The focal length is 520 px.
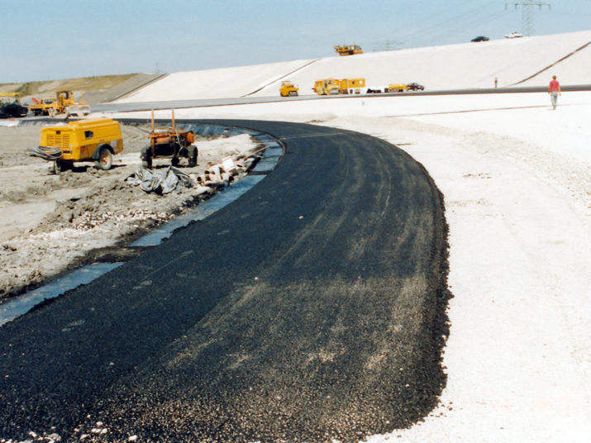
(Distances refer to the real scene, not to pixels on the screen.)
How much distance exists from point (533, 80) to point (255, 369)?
66497 millimetres

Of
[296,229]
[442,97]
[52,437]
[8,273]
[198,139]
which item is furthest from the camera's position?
[442,97]

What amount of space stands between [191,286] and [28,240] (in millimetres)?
4283

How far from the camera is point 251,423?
12.7 ft

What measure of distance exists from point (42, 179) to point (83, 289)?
11.0 meters

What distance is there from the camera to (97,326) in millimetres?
5626

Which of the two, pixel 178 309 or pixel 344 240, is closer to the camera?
pixel 178 309

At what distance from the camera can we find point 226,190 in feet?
44.9

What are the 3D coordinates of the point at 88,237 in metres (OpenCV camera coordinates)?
(-3.74, 0.29, 9.43)

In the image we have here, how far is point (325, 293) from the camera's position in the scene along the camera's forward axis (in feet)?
20.5

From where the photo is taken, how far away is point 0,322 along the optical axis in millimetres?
6017

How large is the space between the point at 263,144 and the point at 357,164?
27.9 feet

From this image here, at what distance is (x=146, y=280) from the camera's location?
6952 millimetres

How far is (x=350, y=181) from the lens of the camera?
1342 cm

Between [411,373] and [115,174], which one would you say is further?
[115,174]

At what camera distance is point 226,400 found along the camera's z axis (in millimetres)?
4175

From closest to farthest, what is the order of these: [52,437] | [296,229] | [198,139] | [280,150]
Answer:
1. [52,437]
2. [296,229]
3. [280,150]
4. [198,139]

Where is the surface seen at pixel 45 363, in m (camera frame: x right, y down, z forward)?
(-2.36, 1.34, 4.91)

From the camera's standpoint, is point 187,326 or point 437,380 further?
point 187,326

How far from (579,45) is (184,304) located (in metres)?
80.2

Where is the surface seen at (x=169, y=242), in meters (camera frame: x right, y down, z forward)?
(-2.12, 0.35, 8.76)

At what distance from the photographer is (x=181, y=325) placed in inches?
219

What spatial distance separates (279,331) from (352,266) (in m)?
2.13
